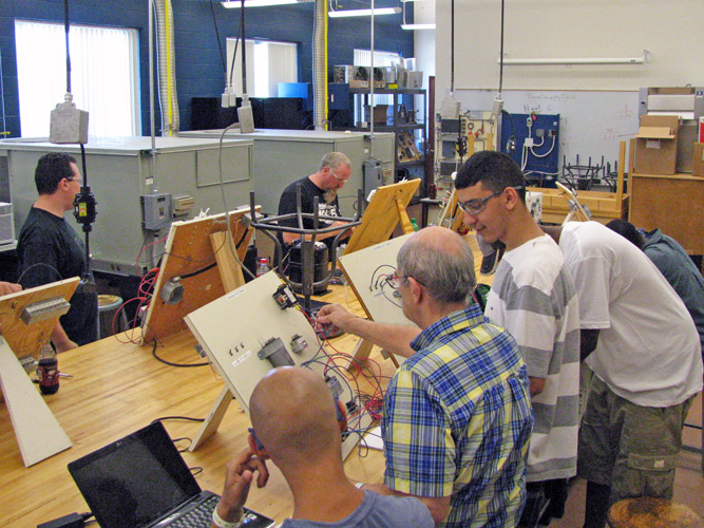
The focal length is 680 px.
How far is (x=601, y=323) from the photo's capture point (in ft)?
6.40

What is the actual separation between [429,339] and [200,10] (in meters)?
8.35

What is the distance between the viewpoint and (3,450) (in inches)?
79.7

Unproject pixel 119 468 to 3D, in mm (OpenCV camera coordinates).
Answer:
(-571, 502, 1669)

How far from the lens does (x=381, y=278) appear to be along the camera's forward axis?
2.70m

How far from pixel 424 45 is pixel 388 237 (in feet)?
34.9

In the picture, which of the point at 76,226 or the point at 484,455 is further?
the point at 76,226

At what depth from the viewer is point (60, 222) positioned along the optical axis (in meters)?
3.50

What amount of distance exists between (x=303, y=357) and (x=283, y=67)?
8944 millimetres

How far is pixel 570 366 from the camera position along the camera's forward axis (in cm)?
186

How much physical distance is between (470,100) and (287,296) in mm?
7254

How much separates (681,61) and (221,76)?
569cm

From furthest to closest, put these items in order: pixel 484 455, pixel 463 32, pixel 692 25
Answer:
pixel 463 32, pixel 692 25, pixel 484 455

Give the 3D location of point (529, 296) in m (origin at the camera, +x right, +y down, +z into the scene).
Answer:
(0.46, 0.08, 1.75)

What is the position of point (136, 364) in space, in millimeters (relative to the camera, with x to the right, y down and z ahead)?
(-851, 398, 2680)

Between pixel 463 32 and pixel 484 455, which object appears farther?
pixel 463 32

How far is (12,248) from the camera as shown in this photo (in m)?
4.57

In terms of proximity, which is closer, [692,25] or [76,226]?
[76,226]

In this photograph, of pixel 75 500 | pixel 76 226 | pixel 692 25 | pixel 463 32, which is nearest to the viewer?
pixel 75 500

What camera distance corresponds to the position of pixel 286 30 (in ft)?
33.6

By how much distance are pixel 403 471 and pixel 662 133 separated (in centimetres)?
552

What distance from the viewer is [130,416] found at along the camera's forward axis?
7.34 ft

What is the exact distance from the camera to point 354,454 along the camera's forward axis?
2.08 m
